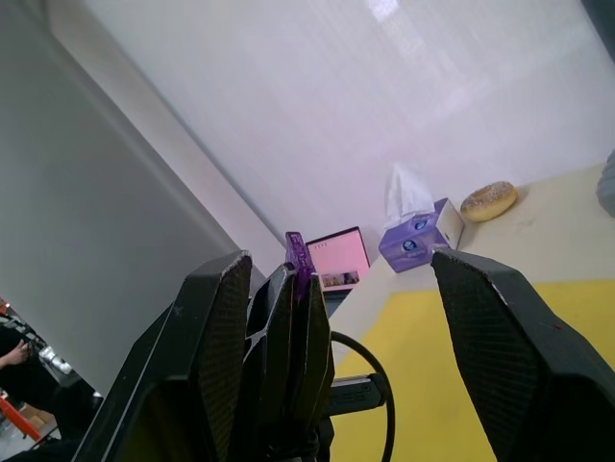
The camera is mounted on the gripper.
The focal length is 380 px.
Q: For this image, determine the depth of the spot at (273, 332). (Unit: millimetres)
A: Roughly 101 mm from the viewpoint.
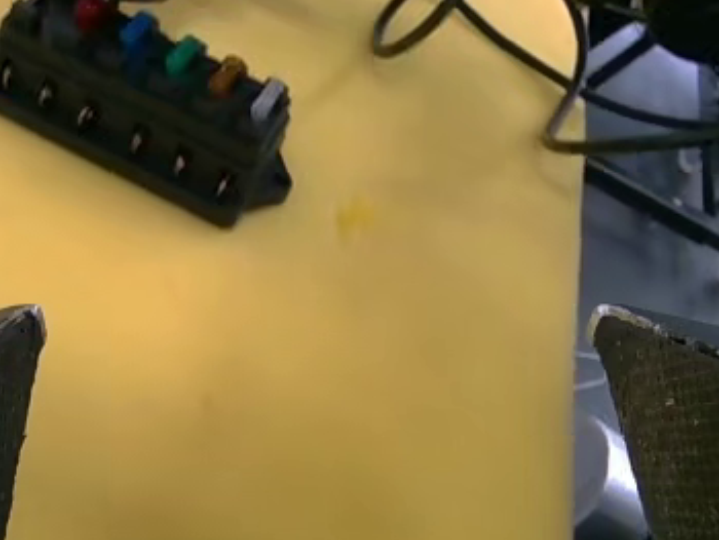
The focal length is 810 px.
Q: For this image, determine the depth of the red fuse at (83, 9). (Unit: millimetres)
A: Roughly 242 mm from the viewpoint.
